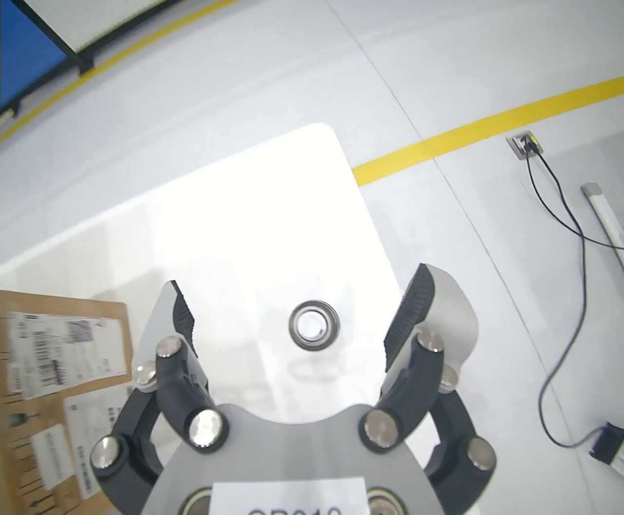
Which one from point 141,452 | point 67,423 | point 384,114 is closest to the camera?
point 141,452

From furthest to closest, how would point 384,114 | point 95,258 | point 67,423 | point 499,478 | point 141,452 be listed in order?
point 384,114
point 499,478
point 95,258
point 67,423
point 141,452

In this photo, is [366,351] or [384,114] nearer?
[366,351]

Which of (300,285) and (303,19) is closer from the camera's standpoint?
(300,285)

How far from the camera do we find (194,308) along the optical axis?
30.9 cm

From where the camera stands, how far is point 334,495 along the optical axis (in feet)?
0.15

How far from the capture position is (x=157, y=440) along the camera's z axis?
0.924 feet

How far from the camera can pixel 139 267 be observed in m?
0.33

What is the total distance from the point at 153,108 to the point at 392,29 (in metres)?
1.40

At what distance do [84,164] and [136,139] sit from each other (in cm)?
36.4

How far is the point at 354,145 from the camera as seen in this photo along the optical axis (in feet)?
3.44

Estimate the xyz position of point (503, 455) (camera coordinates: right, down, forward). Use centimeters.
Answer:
(62.8, 63.8, 69.2)

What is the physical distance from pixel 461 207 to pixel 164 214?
0.99 meters

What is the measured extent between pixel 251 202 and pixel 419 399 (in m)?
0.31

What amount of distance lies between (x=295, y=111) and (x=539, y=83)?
1152 millimetres

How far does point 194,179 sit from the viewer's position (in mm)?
348

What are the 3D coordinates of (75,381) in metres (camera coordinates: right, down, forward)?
(-0.254, 0.137, 0.241)

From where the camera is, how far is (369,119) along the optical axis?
106.3 cm

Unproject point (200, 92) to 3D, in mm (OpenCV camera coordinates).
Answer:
(-602, -916, 1275)

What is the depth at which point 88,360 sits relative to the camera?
0.865 feet

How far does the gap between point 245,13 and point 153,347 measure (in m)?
2.04

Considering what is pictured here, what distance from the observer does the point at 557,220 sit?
0.83 meters

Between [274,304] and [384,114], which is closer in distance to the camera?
[274,304]
